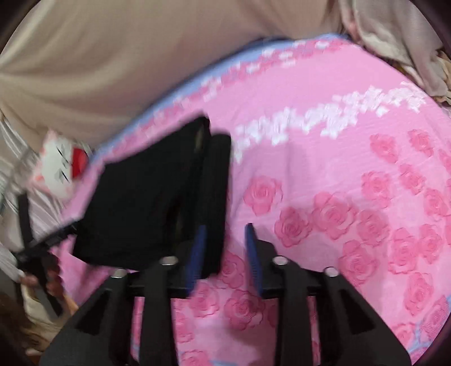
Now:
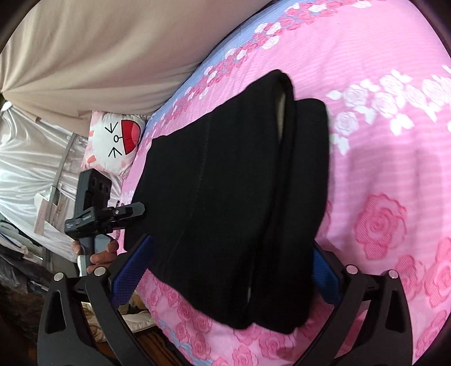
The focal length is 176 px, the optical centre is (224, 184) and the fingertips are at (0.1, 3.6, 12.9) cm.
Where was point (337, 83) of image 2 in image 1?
[243, 120]
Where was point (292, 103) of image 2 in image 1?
[207, 135]
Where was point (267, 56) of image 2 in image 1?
[204, 104]
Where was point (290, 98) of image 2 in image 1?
[206, 132]
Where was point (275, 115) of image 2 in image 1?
[194, 143]
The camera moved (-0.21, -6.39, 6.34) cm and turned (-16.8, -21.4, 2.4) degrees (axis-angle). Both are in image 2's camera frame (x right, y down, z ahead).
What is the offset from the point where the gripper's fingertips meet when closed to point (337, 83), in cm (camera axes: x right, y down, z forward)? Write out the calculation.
Same point in image 1: (243, 120)
Lens distortion: too large to triangulate
Depth ≈ 11.6 cm
Right of the camera ≈ 10.3 cm
Down from the camera ≈ -9.2 cm
Offset = (right, down, depth) - fingertips = (10.3, -9.2, 11.6) - (0.1, 3.6, 12.9) = (10.2, -12.8, -1.3) cm
If I closed now, would that point be between the fingertips? no
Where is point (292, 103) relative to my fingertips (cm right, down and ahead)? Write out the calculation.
Same point in image 1: (207, 135)
Lens distortion: too large to triangulate
Depth ≈ 12.6 cm
Right of the camera ≈ 5.6 cm
Down from the camera ≈ -6.6 cm
Offset = (right, down, depth) - fingertips = (5.6, -6.6, 12.6) - (0.1, 3.6, 12.9) = (5.5, -10.2, -0.3) cm
If I closed now, would that point be between the fingertips? no
